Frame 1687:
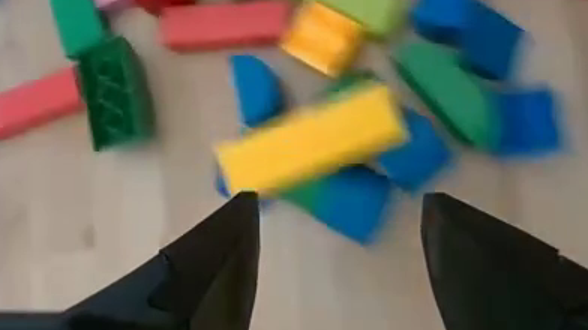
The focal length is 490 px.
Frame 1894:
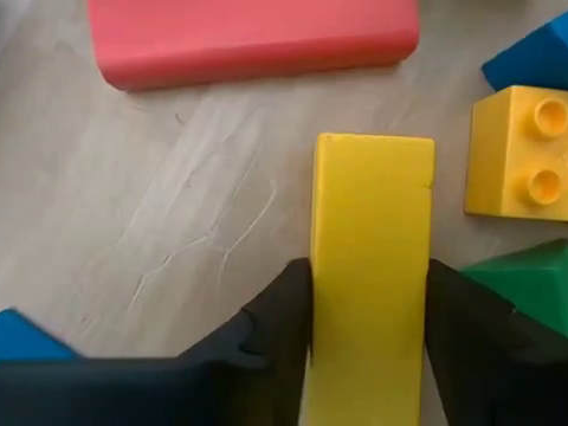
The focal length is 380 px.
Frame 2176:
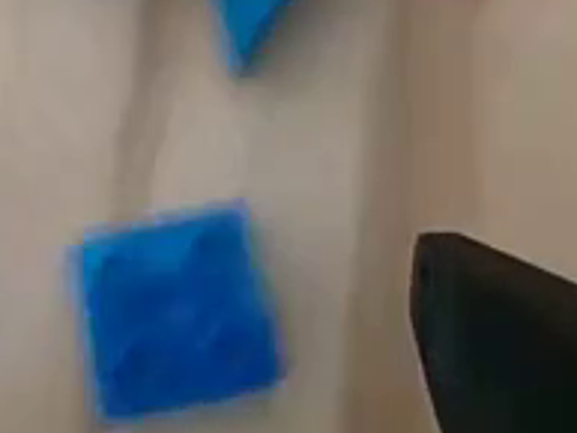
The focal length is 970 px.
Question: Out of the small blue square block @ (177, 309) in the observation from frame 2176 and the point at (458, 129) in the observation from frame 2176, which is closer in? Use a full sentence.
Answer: Of the two, the small blue square block @ (177, 309) in the observation from frame 2176 and the point at (458, 129) in the observation from frame 2176, the one nearest the camera is the small blue square block @ (177, 309) in the observation from frame 2176.

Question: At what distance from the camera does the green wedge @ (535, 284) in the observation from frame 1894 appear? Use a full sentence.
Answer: The green wedge @ (535, 284) in the observation from frame 1894 sits 0.087 meters from the camera.

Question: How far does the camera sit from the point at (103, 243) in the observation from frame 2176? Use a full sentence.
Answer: The camera is separated from the point at (103, 243) in the observation from frame 2176 by 0.170 meters.

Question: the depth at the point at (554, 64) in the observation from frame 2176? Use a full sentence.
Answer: The point at (554, 64) in the observation from frame 2176 lies at roughly 0.207 meters from the camera.

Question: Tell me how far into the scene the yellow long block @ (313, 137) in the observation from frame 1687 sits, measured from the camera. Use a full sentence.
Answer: The yellow long block @ (313, 137) in the observation from frame 1687 is at a depth of 0.236 meters.

